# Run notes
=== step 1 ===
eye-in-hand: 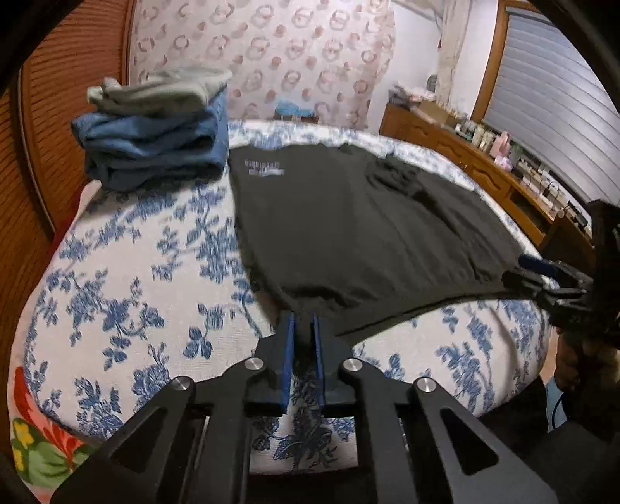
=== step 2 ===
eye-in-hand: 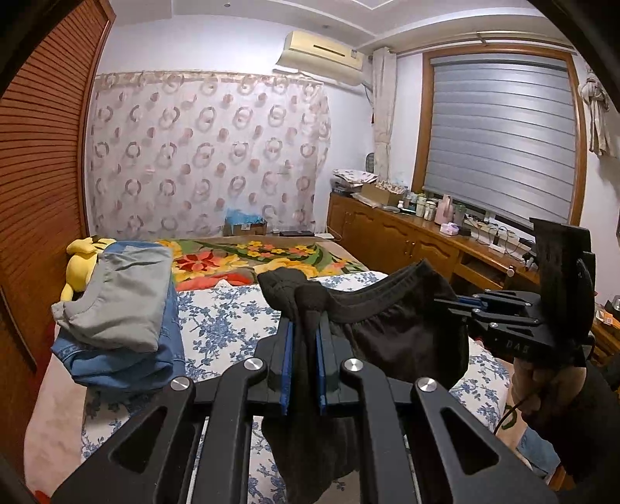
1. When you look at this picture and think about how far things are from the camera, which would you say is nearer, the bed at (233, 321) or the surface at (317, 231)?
the bed at (233, 321)
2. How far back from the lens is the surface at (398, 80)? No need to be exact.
169 centimeters
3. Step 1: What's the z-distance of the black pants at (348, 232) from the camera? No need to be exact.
18 centimeters
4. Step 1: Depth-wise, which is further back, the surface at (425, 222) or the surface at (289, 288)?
the surface at (425, 222)
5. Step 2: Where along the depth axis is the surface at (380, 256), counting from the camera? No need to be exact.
183 centimeters
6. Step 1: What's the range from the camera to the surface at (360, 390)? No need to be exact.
7 centimeters
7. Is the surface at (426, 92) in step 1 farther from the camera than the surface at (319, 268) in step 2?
yes
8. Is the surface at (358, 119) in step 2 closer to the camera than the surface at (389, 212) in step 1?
no
